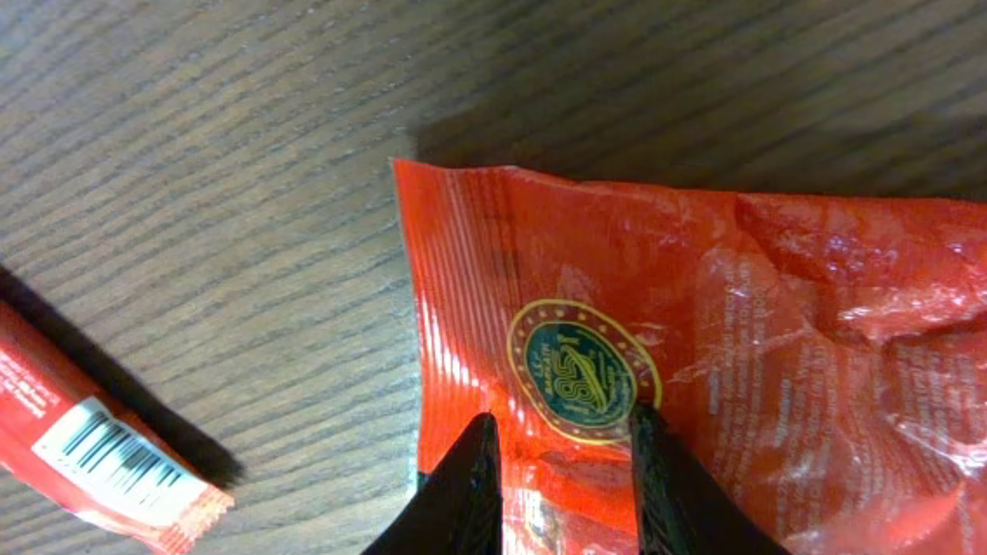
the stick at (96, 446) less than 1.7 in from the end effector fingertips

Nope

